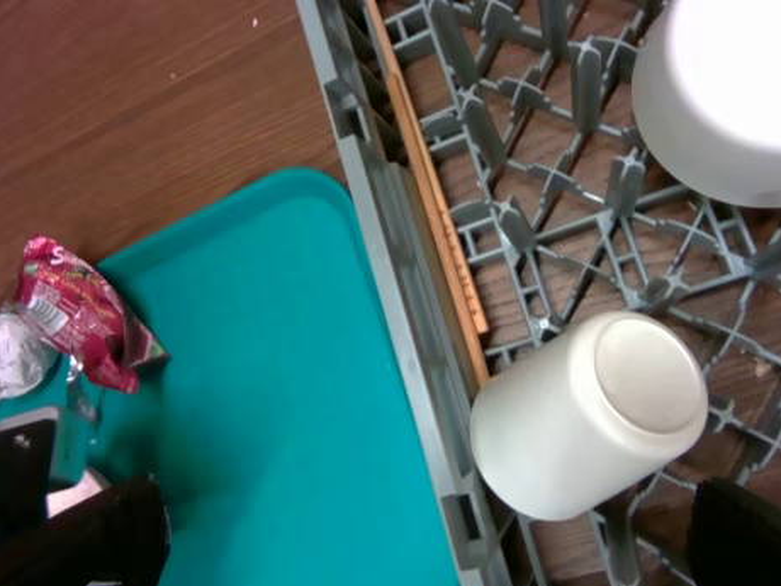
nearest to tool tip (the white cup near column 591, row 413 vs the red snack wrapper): The white cup
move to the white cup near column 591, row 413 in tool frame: Right 5.7 cm, down 4.2 cm, forward 8.6 cm
